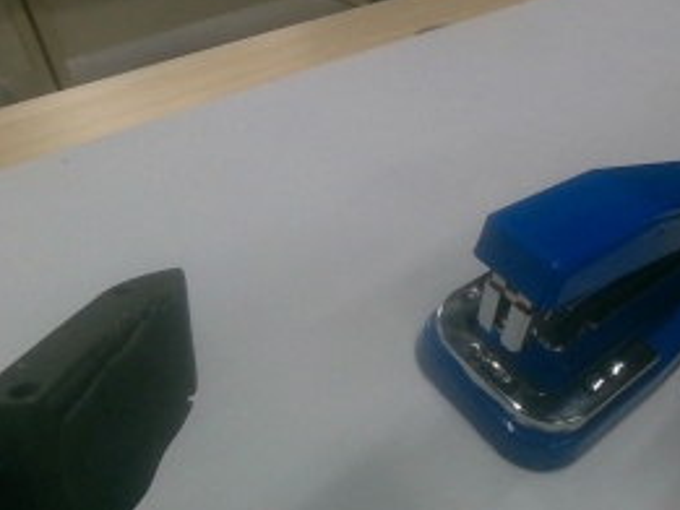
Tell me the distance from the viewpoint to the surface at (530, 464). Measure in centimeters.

14.5 centimeters

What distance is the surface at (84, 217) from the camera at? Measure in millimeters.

227 millimeters

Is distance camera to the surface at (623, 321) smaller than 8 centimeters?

no

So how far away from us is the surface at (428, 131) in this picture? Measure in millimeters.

266 millimeters

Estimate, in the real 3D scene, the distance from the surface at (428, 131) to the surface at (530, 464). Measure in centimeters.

16.7 centimeters

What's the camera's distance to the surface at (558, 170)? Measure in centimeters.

24.3 centimeters

